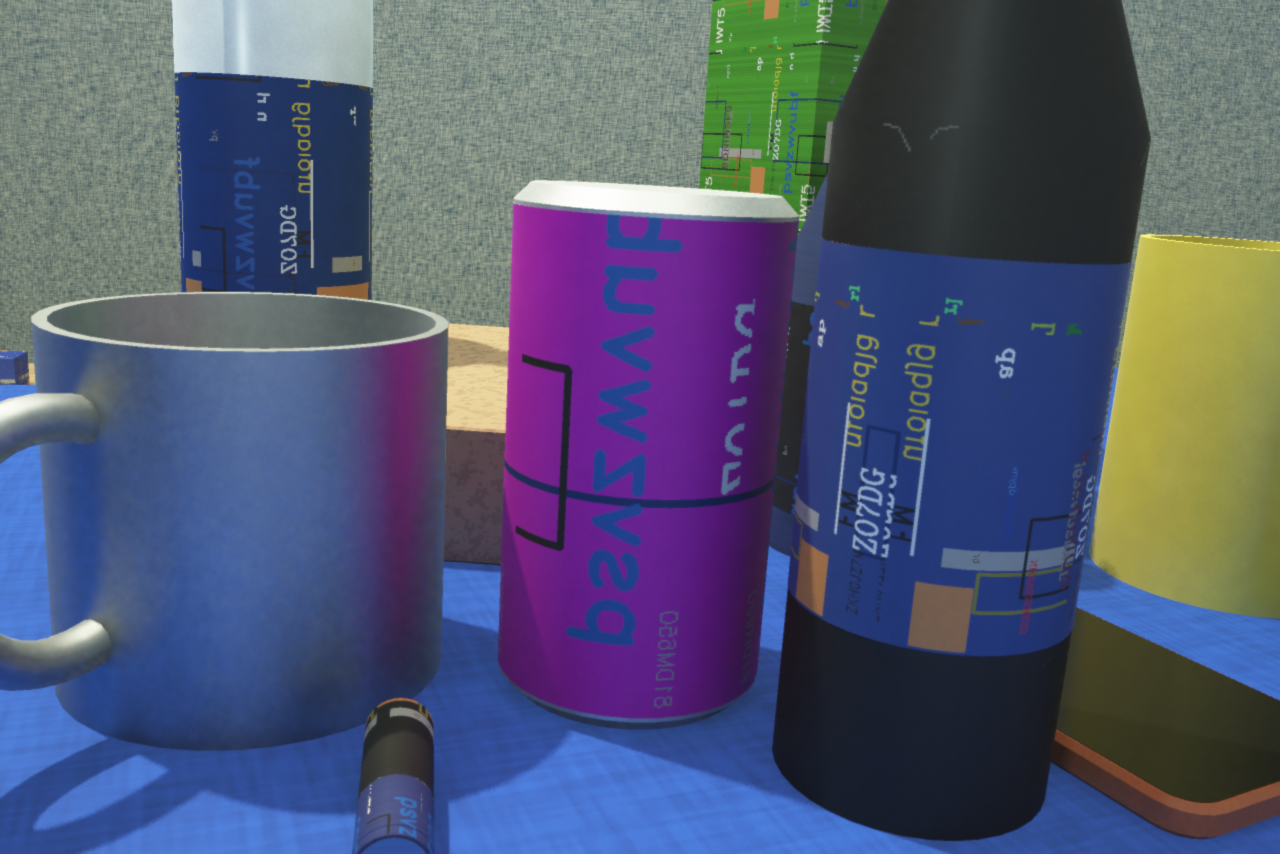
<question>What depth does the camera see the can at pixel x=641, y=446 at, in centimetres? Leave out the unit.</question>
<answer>24.1</answer>
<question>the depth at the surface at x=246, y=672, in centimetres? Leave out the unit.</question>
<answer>23.8</answer>
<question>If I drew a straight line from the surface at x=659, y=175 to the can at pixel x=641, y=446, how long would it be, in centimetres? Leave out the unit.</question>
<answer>307.9</answer>
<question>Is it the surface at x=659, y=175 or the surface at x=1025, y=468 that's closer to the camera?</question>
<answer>surface at x=1025, y=468</answer>
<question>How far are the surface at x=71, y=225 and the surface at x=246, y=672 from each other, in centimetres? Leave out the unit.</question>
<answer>346.0</answer>
